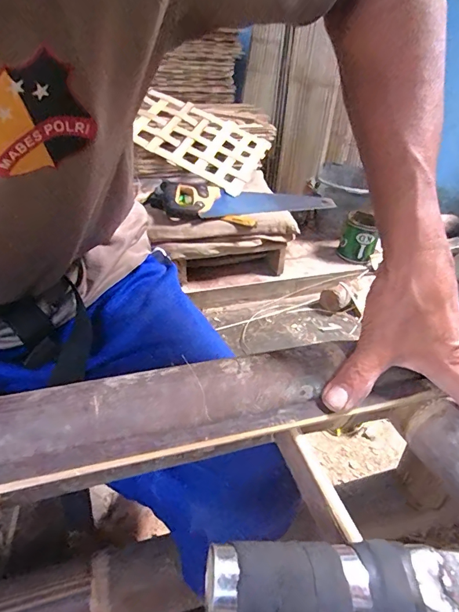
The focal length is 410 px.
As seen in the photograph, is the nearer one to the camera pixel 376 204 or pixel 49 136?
pixel 49 136

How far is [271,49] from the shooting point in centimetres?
124.7

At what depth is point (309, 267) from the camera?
1.089 metres

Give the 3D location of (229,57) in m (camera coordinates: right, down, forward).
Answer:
(0.001, -0.715, 1.191)

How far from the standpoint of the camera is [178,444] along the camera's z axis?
9.86 inches

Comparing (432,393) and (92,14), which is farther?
(432,393)

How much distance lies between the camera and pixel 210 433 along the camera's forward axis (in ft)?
0.853

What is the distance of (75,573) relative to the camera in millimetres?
368

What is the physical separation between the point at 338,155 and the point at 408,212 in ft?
3.662

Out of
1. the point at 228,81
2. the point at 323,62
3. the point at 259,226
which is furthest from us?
the point at 228,81

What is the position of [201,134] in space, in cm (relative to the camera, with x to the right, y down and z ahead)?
(-7.0, -43.4, 104.5)

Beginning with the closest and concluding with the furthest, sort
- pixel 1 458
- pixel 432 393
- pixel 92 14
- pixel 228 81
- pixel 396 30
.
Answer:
pixel 92 14 → pixel 1 458 → pixel 396 30 → pixel 432 393 → pixel 228 81

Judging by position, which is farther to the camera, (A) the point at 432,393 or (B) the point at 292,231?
(B) the point at 292,231

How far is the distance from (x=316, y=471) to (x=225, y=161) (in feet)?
2.893

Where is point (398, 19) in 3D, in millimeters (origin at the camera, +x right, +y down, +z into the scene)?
(111, -188, 272)

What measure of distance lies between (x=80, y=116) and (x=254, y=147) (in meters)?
0.930

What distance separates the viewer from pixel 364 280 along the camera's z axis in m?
1.056

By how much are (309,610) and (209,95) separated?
130.0 centimetres

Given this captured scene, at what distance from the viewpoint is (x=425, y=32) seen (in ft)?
0.899

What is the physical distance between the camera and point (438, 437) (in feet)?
0.979

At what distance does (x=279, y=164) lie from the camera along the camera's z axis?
53.12 inches

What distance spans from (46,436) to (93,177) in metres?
0.156

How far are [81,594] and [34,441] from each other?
0.655 ft
